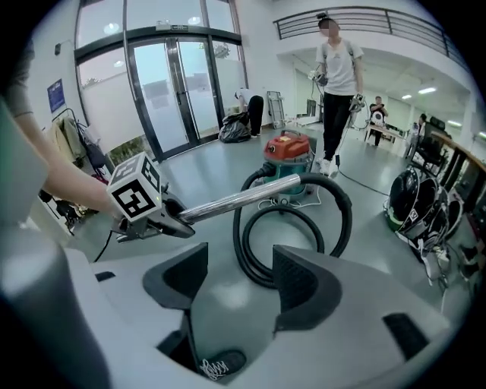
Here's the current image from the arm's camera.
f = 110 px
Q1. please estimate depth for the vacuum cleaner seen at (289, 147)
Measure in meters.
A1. 0.579 m from the camera.

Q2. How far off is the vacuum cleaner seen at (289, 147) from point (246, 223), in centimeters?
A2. Straight line: 49.4 cm.

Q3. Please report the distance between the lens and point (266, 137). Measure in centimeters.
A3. It's about 241.0 cm away.

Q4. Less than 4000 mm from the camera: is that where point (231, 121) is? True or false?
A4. True.

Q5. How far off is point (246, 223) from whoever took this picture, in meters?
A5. 0.663 m.

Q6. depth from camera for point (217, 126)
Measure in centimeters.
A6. Looks like 258.2 cm.

